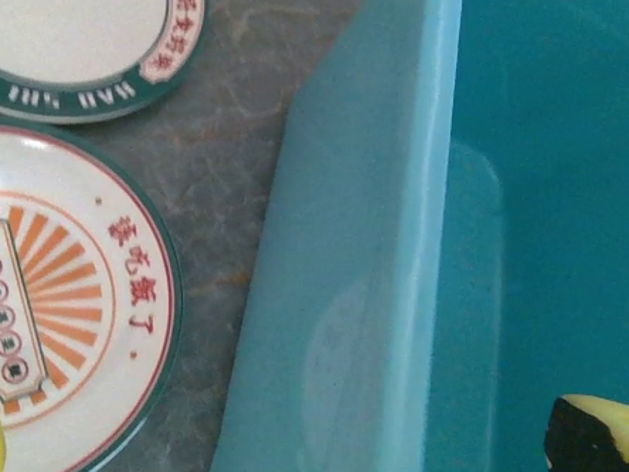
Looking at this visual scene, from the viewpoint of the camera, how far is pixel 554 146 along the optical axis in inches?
13.91

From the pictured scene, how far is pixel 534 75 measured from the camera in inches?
13.06

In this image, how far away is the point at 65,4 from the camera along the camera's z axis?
301 mm

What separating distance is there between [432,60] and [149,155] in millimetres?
197

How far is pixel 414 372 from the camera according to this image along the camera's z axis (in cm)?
13.5

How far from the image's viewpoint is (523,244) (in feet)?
1.223

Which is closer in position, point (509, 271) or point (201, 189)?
point (201, 189)

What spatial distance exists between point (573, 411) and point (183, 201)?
254 mm

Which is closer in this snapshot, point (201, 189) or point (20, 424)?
point (20, 424)

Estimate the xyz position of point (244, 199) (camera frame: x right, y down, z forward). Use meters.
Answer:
(-0.042, -0.022, 0.331)

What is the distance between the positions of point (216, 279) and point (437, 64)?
19.1 centimetres

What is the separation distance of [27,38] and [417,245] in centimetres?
25.7

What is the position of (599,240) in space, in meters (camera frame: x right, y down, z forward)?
(0.158, 0.002, 0.323)

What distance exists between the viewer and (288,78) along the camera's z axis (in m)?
0.368

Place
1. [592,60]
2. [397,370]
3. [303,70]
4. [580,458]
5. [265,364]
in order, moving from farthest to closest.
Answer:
[303,70] > [592,60] > [265,364] > [397,370] > [580,458]

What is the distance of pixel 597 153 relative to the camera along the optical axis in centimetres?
33.0

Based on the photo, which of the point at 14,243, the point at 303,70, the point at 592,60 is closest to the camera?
the point at 14,243

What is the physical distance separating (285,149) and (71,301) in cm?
14.5

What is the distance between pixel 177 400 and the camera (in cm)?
28.6

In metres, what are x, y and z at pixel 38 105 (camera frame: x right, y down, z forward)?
(-0.142, -0.067, 0.274)

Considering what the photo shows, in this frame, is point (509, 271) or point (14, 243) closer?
point (14, 243)

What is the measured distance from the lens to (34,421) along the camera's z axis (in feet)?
0.819

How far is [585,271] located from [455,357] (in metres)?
0.096
